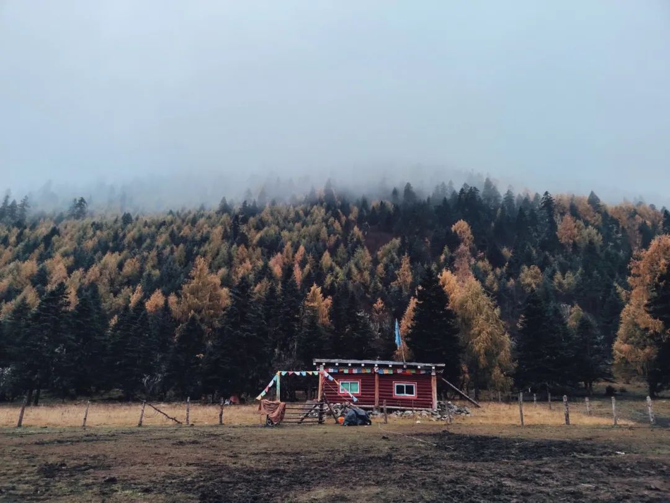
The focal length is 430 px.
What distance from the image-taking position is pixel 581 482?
1048cm

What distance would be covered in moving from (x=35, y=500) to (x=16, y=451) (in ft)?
26.7

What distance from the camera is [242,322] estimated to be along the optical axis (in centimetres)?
5450

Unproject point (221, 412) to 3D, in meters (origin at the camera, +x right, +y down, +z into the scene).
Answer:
(-7.00, 9.96, 26.72)

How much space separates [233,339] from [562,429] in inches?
1455

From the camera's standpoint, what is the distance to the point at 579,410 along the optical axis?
115ft

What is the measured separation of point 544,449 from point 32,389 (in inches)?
2274

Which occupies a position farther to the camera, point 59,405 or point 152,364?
point 152,364

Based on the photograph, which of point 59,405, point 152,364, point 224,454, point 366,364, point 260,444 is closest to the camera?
point 224,454

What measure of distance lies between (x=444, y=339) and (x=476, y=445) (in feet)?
102

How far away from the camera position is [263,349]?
53250 millimetres

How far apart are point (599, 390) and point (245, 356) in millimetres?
47585

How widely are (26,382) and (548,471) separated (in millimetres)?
58962

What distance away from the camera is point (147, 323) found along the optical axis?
6334cm

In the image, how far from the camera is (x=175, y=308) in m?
75.3

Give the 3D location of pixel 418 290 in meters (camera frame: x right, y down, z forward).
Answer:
(9.56, 4.44, 49.47)

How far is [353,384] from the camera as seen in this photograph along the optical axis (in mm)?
38906

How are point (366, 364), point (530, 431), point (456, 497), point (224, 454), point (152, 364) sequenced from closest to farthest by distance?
point (456, 497) < point (224, 454) < point (530, 431) < point (366, 364) < point (152, 364)

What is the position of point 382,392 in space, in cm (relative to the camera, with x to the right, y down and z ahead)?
(424, 1256, 3862)

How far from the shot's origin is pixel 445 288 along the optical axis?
6019 cm

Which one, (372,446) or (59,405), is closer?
(372,446)

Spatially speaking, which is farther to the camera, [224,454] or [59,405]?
[59,405]

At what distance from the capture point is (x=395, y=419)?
3300cm
